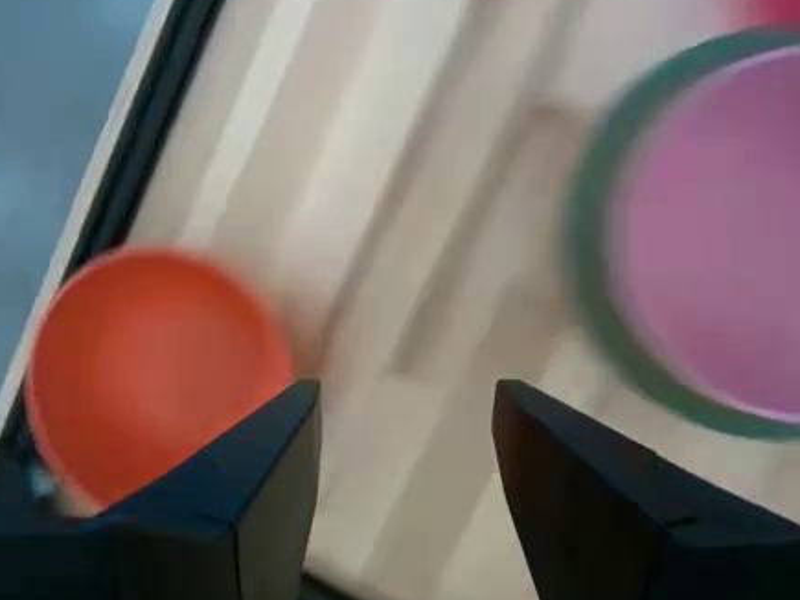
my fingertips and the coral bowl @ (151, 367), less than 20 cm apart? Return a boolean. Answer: False
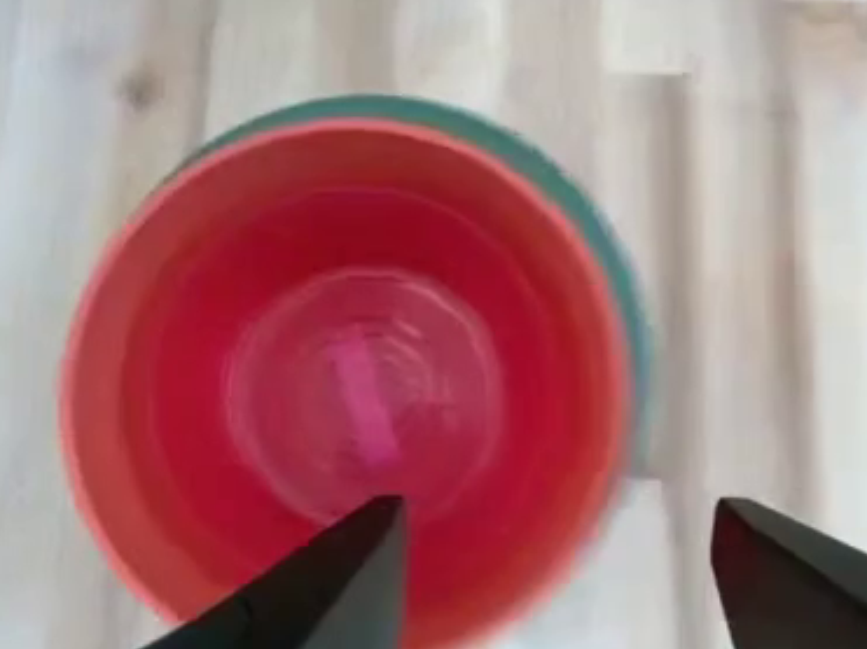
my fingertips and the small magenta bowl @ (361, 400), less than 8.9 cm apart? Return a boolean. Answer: False
